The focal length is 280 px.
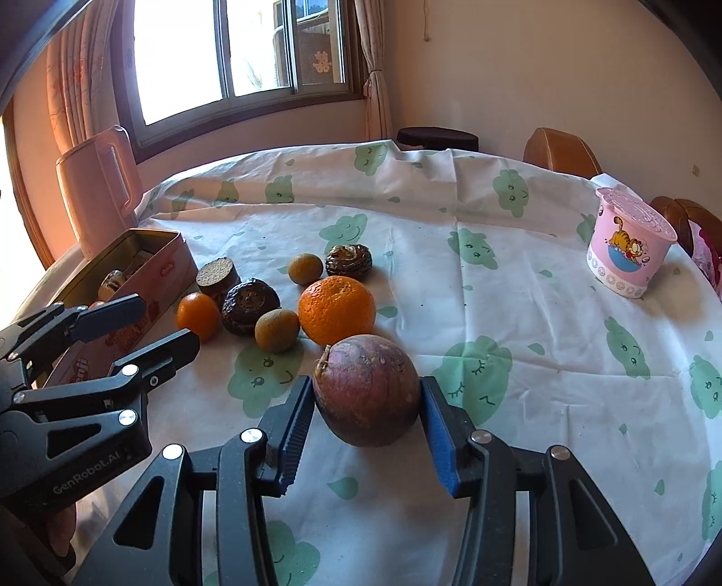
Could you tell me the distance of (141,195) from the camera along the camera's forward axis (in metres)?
0.324

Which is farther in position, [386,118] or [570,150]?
[386,118]

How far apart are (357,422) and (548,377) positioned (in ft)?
0.404

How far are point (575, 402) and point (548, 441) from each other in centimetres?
3.5

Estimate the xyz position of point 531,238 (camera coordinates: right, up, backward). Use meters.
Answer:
(0.179, 0.077, -0.251)

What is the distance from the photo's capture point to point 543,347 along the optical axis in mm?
155

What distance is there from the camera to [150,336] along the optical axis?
0.181m

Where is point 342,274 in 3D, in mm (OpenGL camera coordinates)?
(-16, 27, -203)

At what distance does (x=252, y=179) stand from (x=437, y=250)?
0.884 ft

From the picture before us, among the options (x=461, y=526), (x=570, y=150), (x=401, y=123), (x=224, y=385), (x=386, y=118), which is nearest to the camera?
(x=461, y=526)

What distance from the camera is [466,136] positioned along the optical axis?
5.272 ft

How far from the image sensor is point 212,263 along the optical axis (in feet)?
0.645

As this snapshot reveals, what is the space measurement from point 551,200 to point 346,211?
0.803 ft

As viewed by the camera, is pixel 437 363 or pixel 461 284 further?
pixel 461 284

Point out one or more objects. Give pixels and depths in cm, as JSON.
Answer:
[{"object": "purple passion fruit", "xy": [366, 390], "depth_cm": 9.6}]

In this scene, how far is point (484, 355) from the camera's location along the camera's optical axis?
0.152 m

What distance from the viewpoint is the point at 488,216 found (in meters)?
0.271

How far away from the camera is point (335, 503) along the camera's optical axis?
103 mm
